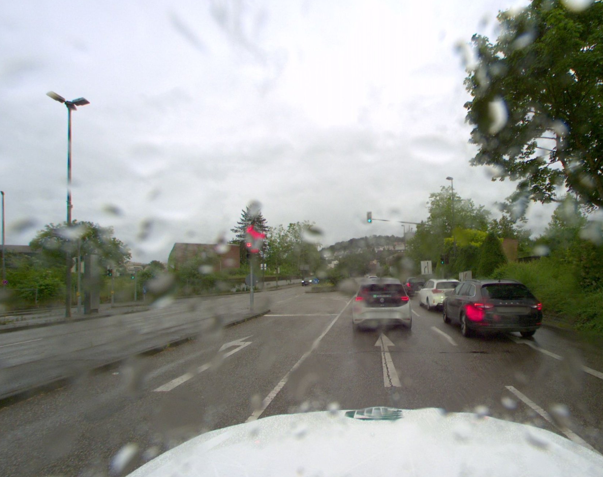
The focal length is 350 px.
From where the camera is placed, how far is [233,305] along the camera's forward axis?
23.3m

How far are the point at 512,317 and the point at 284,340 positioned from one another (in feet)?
17.9

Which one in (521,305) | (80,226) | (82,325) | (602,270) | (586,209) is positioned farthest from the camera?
(80,226)

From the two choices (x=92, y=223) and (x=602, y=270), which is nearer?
(x=602, y=270)

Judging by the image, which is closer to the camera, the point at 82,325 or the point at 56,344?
the point at 56,344

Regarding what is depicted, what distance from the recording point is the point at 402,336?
910 centimetres

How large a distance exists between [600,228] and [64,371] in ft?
43.8

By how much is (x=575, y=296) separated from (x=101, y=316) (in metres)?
20.0

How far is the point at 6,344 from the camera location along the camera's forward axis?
1086 cm

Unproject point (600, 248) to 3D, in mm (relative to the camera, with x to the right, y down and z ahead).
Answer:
(9115, 238, 9281)

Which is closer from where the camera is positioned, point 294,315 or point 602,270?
point 602,270

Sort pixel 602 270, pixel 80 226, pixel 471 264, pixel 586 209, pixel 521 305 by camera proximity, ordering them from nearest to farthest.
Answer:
pixel 521 305 → pixel 602 270 → pixel 586 209 → pixel 471 264 → pixel 80 226

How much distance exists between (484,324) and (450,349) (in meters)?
1.18

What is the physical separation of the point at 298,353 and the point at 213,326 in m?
4.74

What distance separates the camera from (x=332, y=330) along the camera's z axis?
33.1 ft

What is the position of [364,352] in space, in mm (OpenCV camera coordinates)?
(1744, 3076, 9243)

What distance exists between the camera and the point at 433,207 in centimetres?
5614

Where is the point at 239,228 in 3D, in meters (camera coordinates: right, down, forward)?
(-13.13, -2.03, 84.19)

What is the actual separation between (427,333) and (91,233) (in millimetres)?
80483

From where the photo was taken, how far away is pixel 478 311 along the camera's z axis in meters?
7.47

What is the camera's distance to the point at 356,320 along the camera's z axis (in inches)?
379

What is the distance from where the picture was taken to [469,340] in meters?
7.49

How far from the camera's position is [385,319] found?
30.6ft
